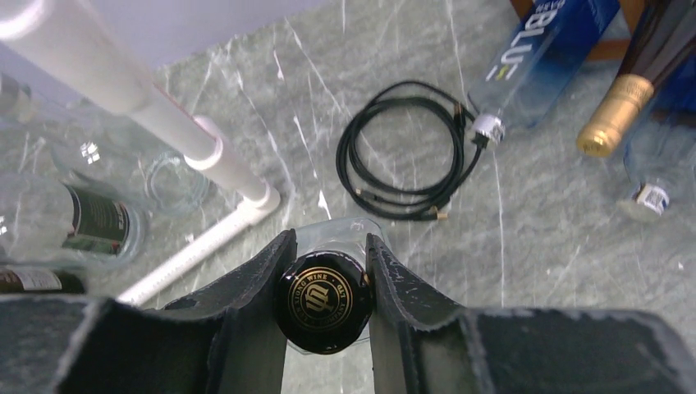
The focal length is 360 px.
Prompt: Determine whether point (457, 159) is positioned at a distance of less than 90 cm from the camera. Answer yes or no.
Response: Yes.

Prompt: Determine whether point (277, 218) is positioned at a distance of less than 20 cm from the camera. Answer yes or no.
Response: No.

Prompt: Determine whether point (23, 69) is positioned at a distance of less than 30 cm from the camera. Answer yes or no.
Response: No.

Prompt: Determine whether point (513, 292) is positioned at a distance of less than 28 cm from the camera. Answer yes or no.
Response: No.

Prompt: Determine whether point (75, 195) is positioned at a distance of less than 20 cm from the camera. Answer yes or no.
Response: No.

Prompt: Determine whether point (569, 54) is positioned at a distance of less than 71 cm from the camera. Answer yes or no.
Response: Yes.

